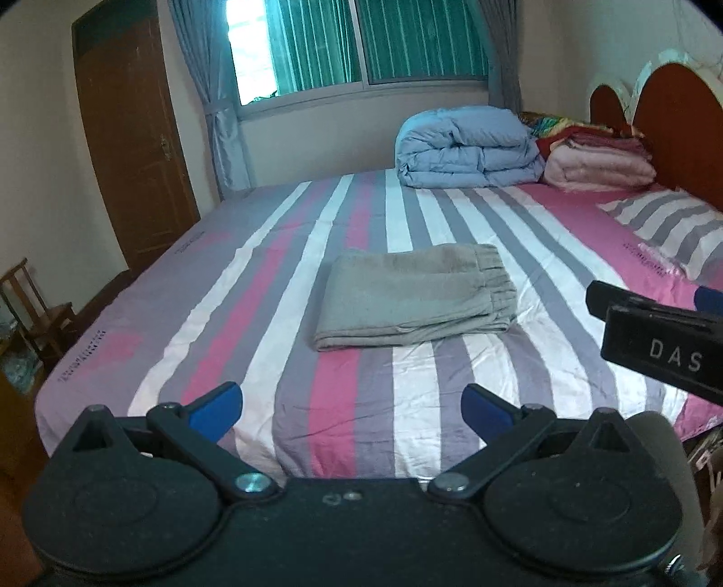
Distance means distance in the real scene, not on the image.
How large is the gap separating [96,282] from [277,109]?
185.3 cm

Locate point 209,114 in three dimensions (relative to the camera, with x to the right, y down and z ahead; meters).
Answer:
(-0.871, -1.166, 1.627)

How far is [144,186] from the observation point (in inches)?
77.59

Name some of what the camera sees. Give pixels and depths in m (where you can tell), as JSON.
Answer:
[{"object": "striped bed", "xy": [253, 289], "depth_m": 0.693}, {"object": "headboard", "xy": [678, 122]}, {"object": "striped pillow", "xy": [673, 230]}, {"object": "door", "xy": [131, 135], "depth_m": 1.747}, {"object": "wooden chair", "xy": [34, 311]}, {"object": "rolled blue duvet", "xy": [467, 146], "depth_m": 1.064}]

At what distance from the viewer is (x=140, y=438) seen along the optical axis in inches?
3.14

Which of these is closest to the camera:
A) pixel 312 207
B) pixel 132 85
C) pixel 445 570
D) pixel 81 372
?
pixel 445 570

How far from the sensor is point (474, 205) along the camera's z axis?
922 millimetres

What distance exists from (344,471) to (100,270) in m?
2.688

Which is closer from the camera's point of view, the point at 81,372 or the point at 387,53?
the point at 81,372

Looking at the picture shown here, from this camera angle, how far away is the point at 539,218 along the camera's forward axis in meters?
0.805

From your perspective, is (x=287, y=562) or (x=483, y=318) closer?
(x=287, y=562)

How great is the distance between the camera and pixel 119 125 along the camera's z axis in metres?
1.694

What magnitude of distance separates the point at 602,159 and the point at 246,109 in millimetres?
1926

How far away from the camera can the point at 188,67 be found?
1.441m

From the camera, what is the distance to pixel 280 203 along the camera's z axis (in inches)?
51.06

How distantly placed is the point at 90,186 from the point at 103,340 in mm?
2200

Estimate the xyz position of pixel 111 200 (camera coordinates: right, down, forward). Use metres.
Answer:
(-1.904, -0.855, 2.023)

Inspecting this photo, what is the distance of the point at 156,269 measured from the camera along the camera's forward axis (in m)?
0.918
